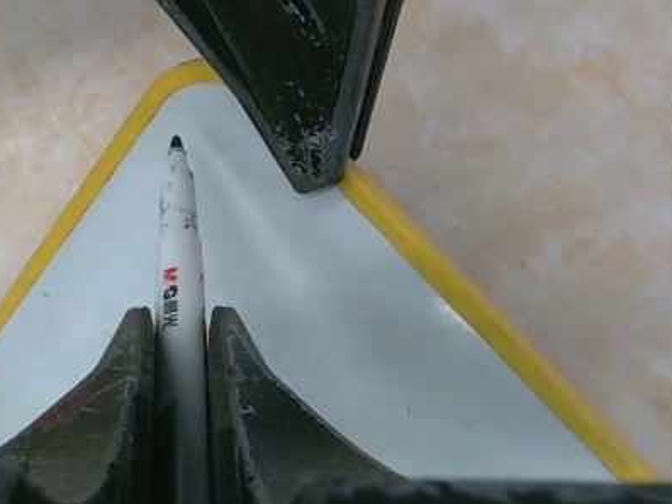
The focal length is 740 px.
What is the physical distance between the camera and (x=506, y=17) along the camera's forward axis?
45.0cm

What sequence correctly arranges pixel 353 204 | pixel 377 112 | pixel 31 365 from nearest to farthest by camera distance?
1. pixel 353 204
2. pixel 31 365
3. pixel 377 112

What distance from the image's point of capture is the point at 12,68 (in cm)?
39.4

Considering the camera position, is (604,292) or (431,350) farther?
(604,292)

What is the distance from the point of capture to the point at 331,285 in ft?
0.642

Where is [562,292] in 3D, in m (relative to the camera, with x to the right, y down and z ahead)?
(0.121, 0.022, 0.429)

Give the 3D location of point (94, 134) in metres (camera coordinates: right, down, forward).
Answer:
(-0.136, -0.066, 0.397)

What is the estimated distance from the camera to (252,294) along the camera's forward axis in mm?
207

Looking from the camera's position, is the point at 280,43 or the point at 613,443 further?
the point at 613,443

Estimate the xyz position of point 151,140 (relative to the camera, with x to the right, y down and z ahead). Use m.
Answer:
(-0.051, -0.031, 0.199)

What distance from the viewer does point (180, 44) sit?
1.356ft

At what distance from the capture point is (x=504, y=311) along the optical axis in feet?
1.383

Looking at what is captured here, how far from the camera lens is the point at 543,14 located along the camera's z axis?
0.454 m

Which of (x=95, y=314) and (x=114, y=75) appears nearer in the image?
(x=95, y=314)

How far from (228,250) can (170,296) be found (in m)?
0.065

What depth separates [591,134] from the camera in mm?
447

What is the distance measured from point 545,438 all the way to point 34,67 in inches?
13.34

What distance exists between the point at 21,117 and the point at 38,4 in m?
0.071

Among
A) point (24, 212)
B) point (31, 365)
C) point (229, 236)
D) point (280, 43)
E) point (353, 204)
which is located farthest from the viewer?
point (24, 212)

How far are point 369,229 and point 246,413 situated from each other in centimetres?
9.9

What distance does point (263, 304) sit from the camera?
20.7 centimetres

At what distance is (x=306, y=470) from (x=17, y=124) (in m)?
0.374

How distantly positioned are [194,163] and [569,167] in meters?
0.297
